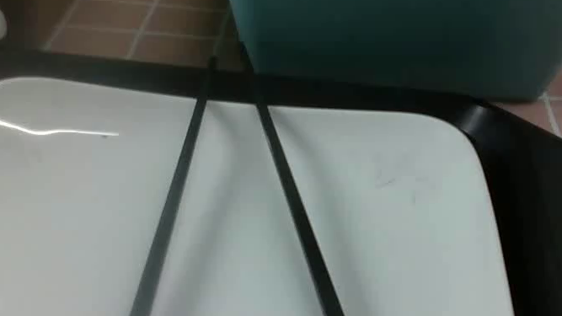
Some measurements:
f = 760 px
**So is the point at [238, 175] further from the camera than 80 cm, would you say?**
no

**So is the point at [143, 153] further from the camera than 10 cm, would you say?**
yes

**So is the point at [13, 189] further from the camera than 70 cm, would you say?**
no

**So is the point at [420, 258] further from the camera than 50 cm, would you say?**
no

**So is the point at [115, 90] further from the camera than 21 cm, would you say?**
yes

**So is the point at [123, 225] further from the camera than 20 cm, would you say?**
yes

